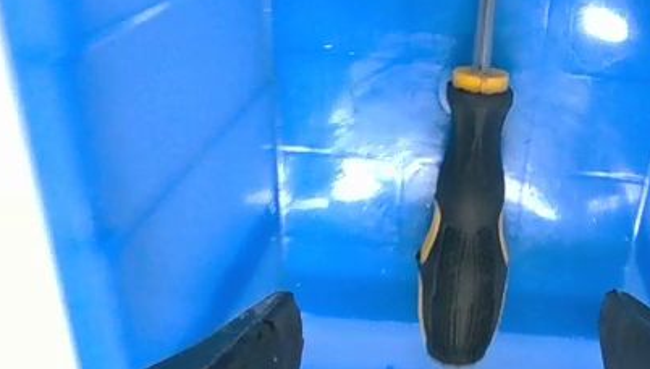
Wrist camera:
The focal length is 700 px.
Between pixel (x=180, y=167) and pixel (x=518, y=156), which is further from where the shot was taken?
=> pixel (x=518, y=156)
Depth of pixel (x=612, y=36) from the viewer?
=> about 20.4 cm
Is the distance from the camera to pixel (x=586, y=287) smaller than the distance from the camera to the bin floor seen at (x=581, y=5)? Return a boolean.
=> false
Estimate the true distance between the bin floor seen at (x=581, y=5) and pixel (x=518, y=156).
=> about 5.2 cm
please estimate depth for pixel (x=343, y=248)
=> about 25.3 cm
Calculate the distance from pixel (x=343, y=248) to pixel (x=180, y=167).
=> about 9.9 cm
